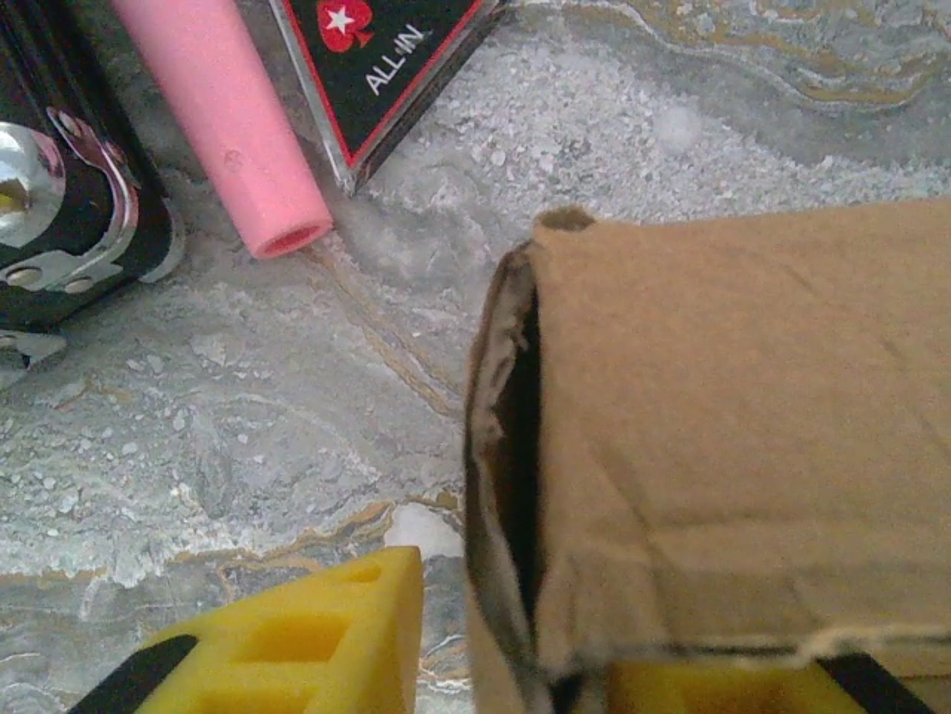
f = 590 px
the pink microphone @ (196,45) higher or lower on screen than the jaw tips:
higher
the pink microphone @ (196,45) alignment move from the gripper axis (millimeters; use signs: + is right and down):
-68, -79
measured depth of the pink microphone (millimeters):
133
